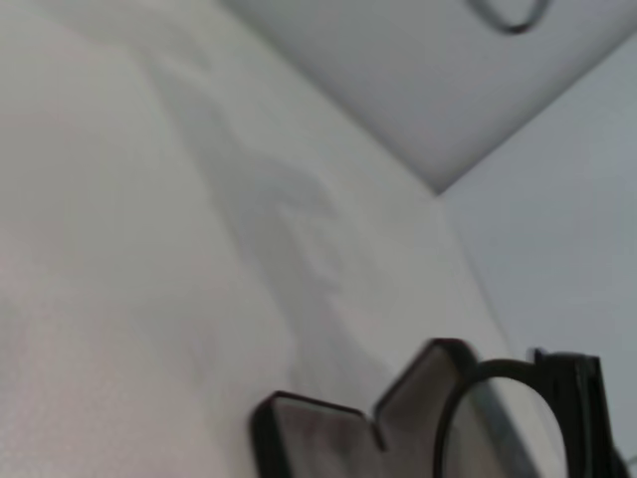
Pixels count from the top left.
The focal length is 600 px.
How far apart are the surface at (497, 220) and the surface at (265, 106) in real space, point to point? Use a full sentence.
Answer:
In the real scene, the surface at (497, 220) and the surface at (265, 106) are separated by 0.308 m, point to point.
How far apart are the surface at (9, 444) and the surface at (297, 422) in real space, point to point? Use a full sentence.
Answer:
In the real scene, the surface at (9, 444) and the surface at (297, 422) are separated by 0.102 m, point to point.
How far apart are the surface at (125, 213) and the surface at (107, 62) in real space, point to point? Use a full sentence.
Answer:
In the real scene, the surface at (125, 213) and the surface at (107, 62) are separated by 0.100 m, point to point.
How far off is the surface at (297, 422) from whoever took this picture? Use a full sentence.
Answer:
The range from the camera to the surface at (297, 422) is 0.226 m.
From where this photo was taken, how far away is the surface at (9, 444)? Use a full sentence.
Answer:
From the viewpoint of this photo, the surface at (9, 444) is 0.154 m away.
